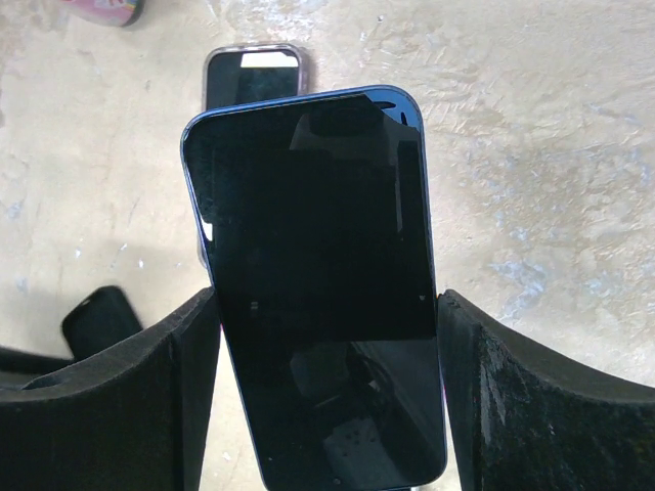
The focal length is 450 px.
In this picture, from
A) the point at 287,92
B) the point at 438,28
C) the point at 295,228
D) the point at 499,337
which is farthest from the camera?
the point at 287,92

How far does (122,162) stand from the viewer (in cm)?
35.1

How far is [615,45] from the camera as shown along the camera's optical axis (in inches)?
8.61

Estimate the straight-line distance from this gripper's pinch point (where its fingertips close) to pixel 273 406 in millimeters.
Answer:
44

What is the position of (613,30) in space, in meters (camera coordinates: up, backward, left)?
(0.108, -0.218, -0.143)

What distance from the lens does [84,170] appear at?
368 millimetres

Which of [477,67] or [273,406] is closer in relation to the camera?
[273,406]

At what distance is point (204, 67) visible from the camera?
1.018 ft

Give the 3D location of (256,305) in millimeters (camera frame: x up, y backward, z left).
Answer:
(-19, -145, 23)

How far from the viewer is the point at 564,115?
230 millimetres

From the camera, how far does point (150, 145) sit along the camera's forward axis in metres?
0.339

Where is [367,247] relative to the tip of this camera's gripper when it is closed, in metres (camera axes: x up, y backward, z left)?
(0.017, 0.011, -0.011)

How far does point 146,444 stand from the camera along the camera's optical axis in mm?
86

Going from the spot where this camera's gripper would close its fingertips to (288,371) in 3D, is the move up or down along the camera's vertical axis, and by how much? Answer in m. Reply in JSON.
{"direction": "down", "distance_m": 0.025}

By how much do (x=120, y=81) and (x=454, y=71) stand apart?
0.823ft

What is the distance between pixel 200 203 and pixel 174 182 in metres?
0.213

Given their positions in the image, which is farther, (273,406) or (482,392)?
(273,406)

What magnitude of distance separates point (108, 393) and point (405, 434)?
114 millimetres

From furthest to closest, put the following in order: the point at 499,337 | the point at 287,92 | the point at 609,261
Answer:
the point at 287,92 → the point at 609,261 → the point at 499,337

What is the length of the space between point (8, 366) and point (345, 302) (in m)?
0.315

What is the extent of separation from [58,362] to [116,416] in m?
0.361

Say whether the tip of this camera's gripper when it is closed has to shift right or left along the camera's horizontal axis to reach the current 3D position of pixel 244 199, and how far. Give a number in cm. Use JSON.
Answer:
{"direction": "left", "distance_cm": 2.6}

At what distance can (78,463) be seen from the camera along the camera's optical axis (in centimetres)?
6.4

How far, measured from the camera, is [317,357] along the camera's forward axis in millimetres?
149

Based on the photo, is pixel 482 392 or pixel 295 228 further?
pixel 295 228

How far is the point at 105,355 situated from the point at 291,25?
256mm

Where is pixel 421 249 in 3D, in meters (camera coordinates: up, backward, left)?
(-0.001, -0.139, -0.029)
